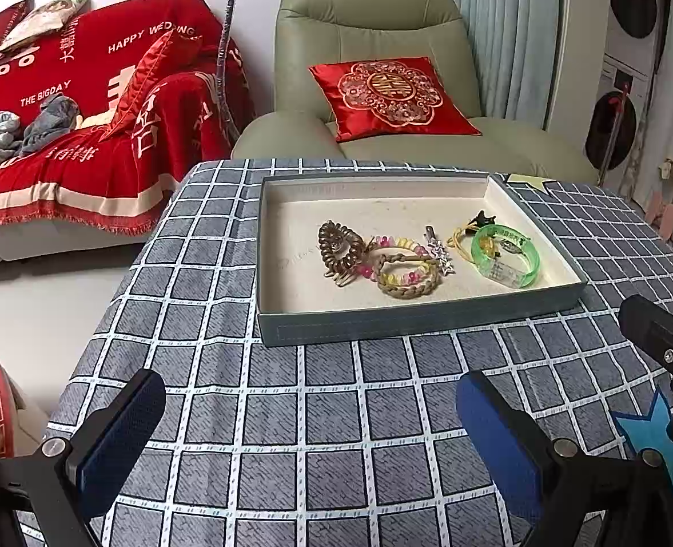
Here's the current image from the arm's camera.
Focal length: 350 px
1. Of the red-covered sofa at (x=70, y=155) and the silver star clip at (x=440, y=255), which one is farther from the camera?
the red-covered sofa
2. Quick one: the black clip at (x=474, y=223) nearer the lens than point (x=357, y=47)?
yes
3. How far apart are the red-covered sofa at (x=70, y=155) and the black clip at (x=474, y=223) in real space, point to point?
109.7 centimeters
